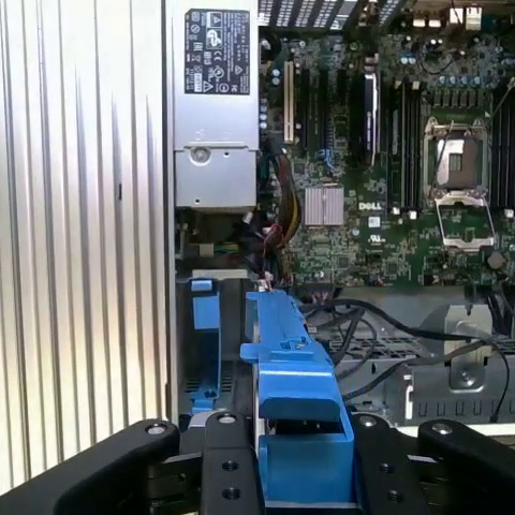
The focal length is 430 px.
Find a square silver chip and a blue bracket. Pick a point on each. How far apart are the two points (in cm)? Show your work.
Square silver chip: pixel (325, 203), depth ≈ 48.4 cm
Blue bracket: pixel (306, 469), depth ≈ 9.8 cm
Gap across the image ≈ 13.9 cm
Depth gap = 48.4 - 9.8 = 38.6 cm
Total distance = √(gap across the image² + depth gap²) = √(13.9² + 38.6²) = 41.0 cm
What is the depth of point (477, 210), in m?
0.499
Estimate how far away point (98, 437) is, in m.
0.518
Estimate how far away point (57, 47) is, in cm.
48.7
